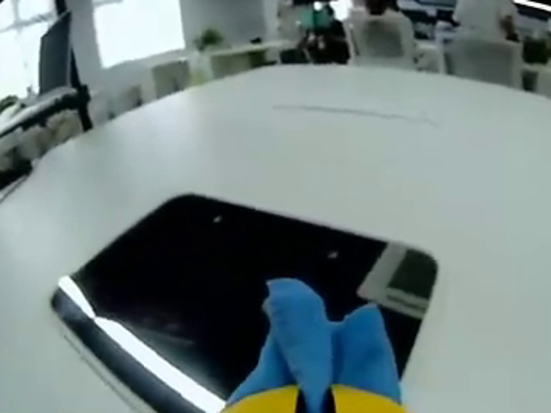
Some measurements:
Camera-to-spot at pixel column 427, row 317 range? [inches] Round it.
6
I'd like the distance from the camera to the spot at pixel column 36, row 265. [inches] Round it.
9
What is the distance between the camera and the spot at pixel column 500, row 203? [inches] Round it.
9
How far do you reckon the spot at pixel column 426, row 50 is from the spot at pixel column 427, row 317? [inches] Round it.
93
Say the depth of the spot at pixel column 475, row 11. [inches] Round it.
64
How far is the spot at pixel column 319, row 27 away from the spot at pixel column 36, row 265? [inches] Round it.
161
